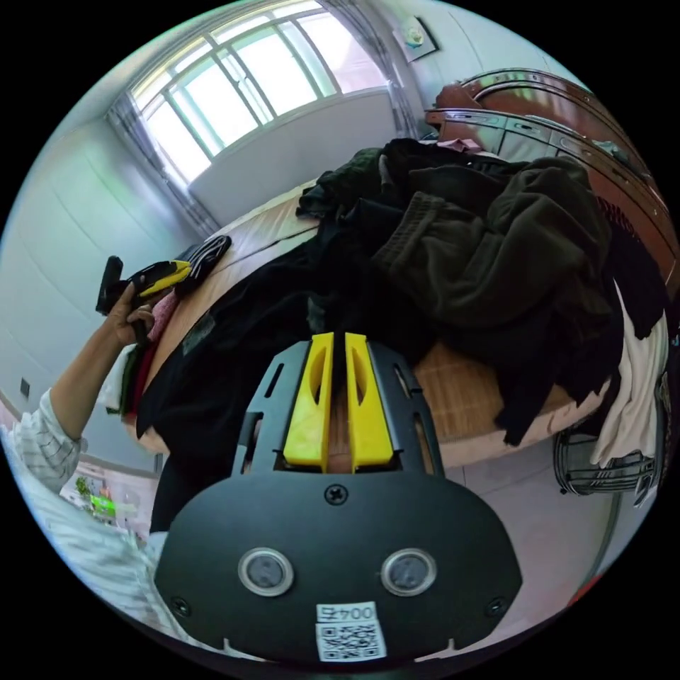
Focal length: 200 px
Camera-to-point (432, 265) range? (Unit: centimetres) Digits only. 28.1
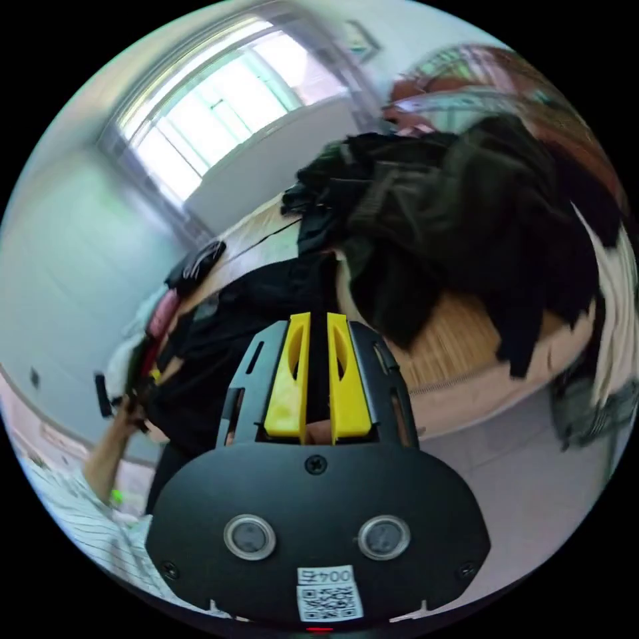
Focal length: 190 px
Camera-to-point (460, 281) range? (Unit: centimetres) Digits only. 25.8
